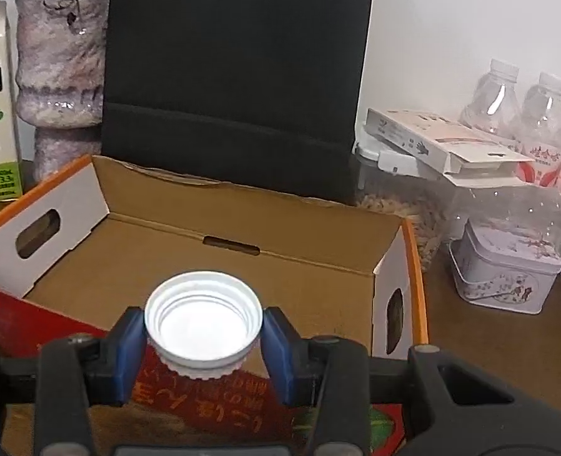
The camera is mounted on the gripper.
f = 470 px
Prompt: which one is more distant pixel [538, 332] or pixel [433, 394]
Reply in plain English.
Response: Comparing pixel [538, 332] with pixel [433, 394], the object at greater depth is pixel [538, 332].

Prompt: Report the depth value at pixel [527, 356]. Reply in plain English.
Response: The range from the camera to pixel [527, 356] is 14.9 inches.

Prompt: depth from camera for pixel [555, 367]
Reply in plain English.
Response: The z-distance from the camera to pixel [555, 367] is 14.4 inches.

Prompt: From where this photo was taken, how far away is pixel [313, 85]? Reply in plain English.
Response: Pixel [313, 85] lies at roughly 15.6 inches from the camera.

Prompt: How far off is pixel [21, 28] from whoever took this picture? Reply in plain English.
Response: The depth of pixel [21, 28] is 15.9 inches.

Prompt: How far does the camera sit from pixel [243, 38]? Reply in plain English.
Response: Pixel [243, 38] sits 15.4 inches from the camera.

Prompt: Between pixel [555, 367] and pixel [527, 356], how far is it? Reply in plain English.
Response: The segment joining pixel [527, 356] and pixel [555, 367] has a length of 1.3 inches.

